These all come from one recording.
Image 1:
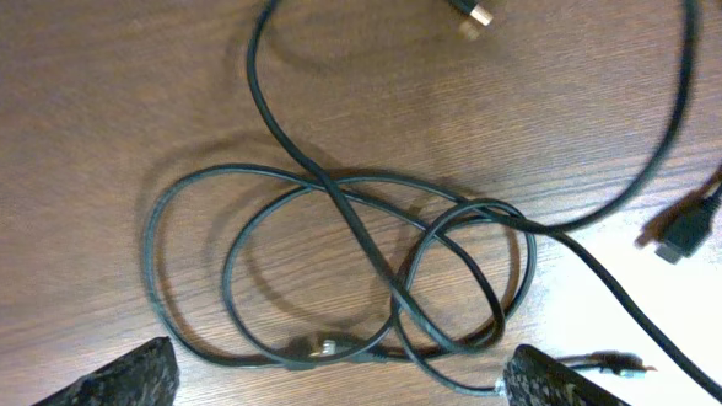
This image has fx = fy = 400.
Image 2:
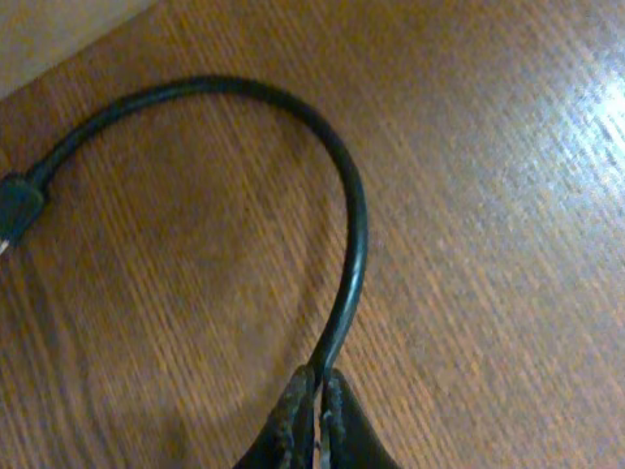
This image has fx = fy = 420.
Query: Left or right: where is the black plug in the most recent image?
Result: left
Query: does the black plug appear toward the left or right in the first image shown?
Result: right
